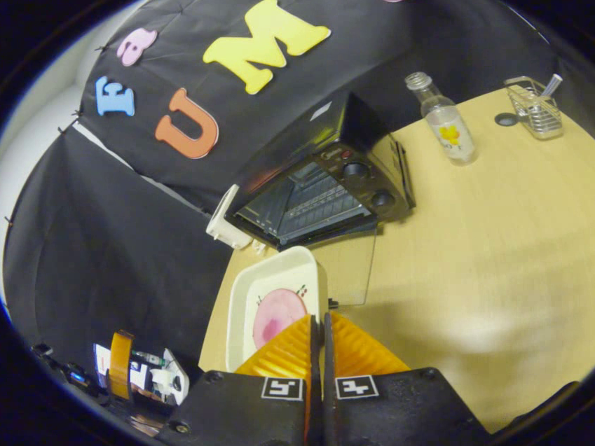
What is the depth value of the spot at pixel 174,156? 79.9 cm
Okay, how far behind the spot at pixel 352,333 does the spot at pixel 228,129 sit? 60.6 cm
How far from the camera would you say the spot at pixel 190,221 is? 103.3 cm
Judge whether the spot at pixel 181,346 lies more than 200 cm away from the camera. no
